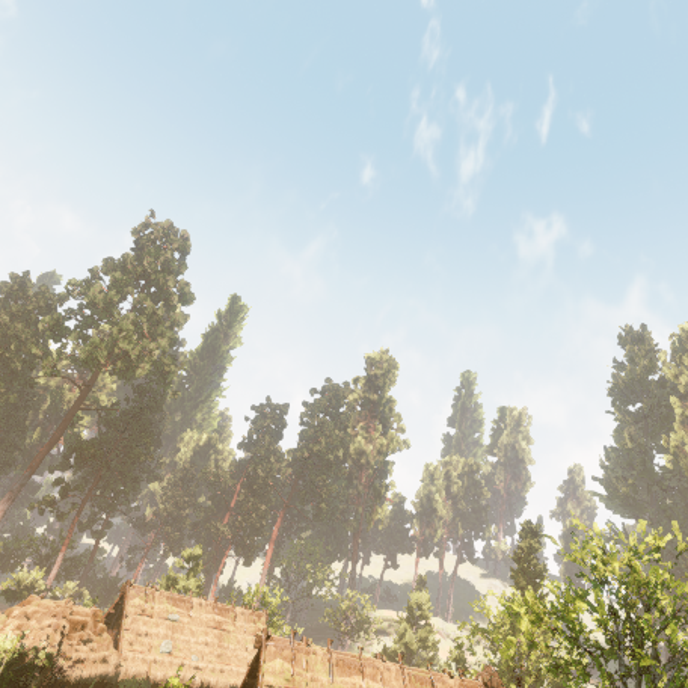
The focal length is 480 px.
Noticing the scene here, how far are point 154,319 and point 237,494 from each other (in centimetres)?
3149

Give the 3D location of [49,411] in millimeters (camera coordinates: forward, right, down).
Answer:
(84548, -47673, 10475)

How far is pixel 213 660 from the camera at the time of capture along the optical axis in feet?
126

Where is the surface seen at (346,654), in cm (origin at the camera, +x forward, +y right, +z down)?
(2556, 30, 1546)

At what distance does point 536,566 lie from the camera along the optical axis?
2256 inches

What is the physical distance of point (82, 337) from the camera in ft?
221

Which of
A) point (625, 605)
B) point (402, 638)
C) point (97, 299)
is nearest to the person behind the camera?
point (625, 605)

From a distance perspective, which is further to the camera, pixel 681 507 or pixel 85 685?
pixel 681 507

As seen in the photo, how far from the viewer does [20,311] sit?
70601mm

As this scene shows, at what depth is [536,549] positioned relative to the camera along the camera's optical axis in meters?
58.4

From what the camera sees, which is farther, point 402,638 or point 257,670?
point 402,638

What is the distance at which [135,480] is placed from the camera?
231 ft

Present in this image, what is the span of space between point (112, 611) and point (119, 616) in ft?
2.18

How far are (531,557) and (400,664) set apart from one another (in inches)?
1501

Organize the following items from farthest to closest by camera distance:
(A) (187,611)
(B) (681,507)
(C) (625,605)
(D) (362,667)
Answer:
(B) (681,507), (A) (187,611), (C) (625,605), (D) (362,667)

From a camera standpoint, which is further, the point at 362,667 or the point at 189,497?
the point at 189,497

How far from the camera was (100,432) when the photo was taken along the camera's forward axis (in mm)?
70924

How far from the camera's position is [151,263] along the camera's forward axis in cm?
7260

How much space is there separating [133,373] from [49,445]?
13.5 m

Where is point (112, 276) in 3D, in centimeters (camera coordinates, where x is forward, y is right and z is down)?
(6974, -3178, -972)

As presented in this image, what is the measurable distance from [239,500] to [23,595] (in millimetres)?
29911

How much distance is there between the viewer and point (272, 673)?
23381 mm

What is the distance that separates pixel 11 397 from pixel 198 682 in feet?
157
